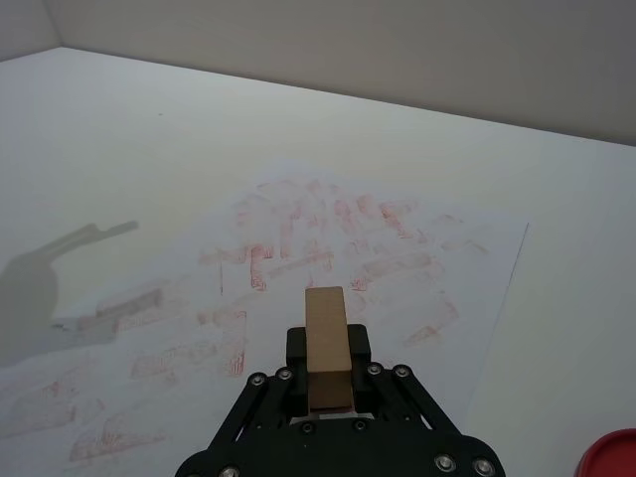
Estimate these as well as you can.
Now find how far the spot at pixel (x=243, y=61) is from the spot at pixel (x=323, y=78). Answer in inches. 4.8 in
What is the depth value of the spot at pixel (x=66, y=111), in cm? 46.3 cm
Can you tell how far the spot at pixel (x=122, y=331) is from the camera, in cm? 21.6 cm
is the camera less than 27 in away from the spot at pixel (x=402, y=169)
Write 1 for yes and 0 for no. 1
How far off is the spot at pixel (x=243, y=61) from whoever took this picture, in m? 0.512 m
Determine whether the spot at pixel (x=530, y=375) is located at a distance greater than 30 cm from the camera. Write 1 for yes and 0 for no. 0
